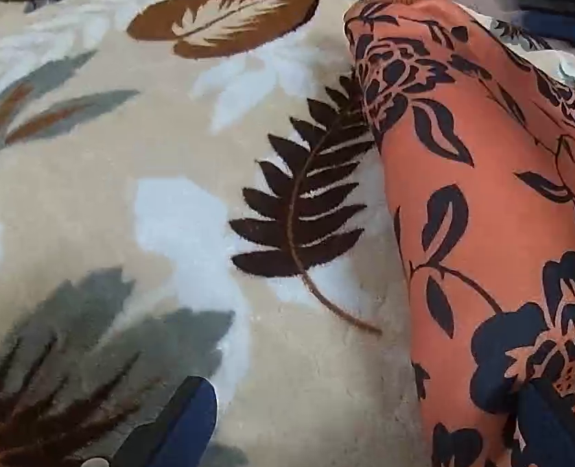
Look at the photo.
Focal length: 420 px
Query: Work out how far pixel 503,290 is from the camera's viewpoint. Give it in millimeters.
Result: About 111 millimeters.
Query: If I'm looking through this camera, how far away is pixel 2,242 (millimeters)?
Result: About 155 millimeters.
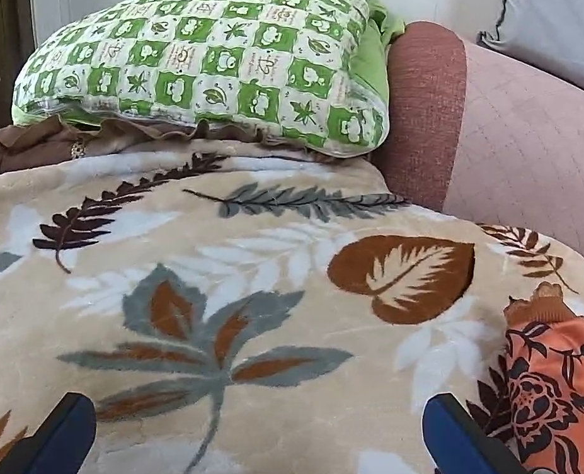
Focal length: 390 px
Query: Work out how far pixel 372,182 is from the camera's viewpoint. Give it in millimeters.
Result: About 452 millimeters.
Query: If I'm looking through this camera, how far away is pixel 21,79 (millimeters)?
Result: About 429 millimeters.
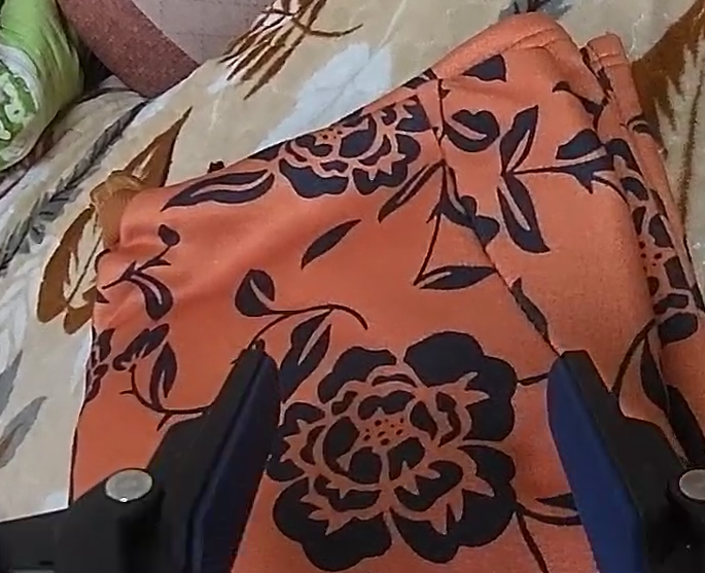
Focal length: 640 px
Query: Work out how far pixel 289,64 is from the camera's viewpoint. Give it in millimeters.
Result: About 364 millimeters.
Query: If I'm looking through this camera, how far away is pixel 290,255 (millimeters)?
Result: About 229 millimeters.
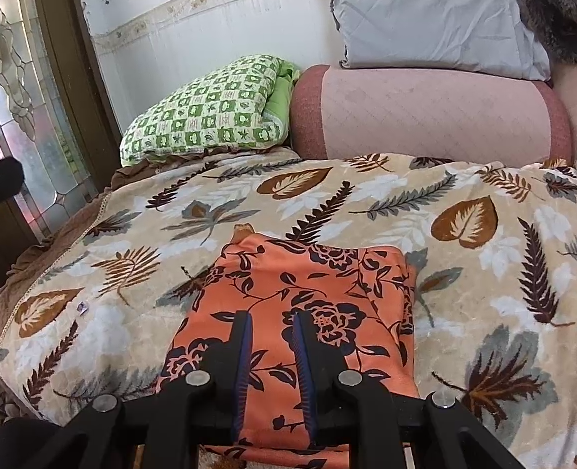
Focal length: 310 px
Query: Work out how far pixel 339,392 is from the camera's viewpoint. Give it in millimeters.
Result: About 74 millimeters.
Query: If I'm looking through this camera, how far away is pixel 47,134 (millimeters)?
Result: About 846 millimeters.
